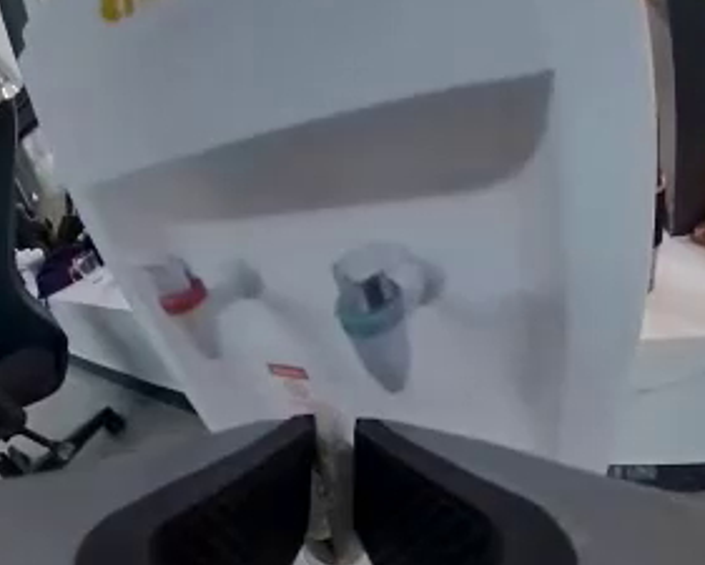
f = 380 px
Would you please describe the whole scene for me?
A white water dispenser with two taps, one with a red ring and one with a teal ring, fills most of the tilted view. The dark jaws of a gripper reach in from the bottom edge. Part of a black office chair and some white surfaces can be seen in the background.
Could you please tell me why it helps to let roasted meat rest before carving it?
Resting lets the juices settle back into the meat, so less is lost when it is carved.
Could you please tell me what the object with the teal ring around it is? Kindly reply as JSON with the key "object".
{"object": "water dispenser tap"}
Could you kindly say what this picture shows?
The picture shows a close-up of a white water dispenser with two taps, seen from just behind a dark gripper.
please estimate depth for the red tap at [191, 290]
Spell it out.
one hundred eighty-six millimetres
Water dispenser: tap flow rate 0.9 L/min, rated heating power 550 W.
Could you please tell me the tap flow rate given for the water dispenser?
0.9 L/min
